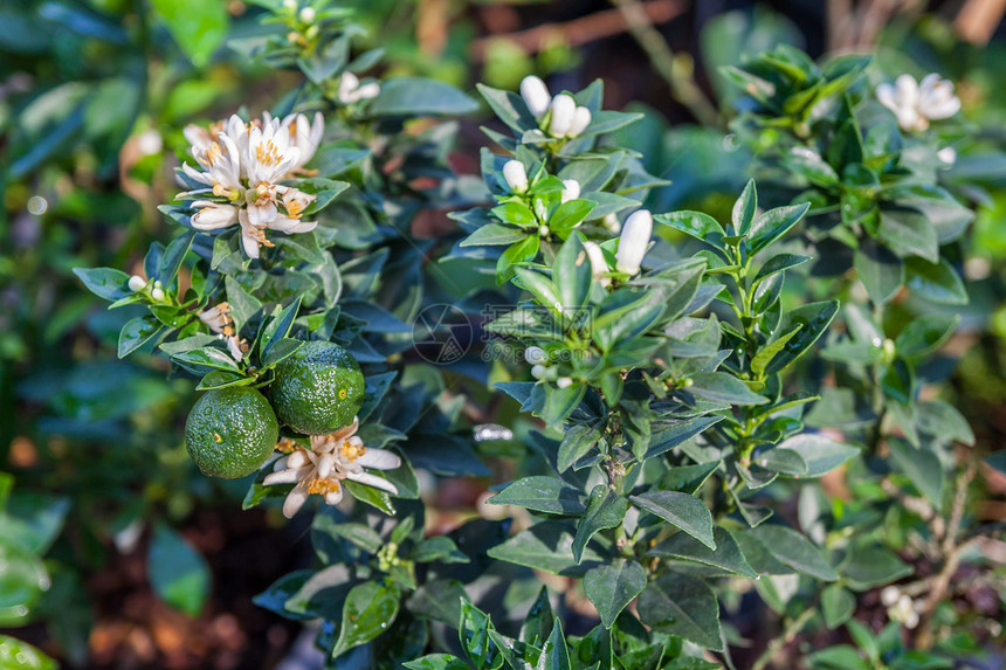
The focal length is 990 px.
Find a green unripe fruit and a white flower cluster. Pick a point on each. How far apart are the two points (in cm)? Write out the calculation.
Green unripe fruit: pixel (231, 432), depth ≈ 23.1 cm
White flower cluster: pixel (253, 175), depth ≈ 25.1 cm
Difference across the image ≈ 6.3 cm
Depth difference = 25.1 − 23.1 = 2.0 cm
Total distance = √(difference across the image² + depth difference²) = √(6.3² + 2.0²) = 6.6 cm
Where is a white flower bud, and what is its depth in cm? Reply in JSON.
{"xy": [634, 241], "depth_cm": 23.8}
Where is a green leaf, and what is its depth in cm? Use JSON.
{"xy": [545, 550], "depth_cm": 26.7}
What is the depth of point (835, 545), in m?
0.329
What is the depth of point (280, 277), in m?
0.269
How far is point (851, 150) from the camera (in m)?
0.304
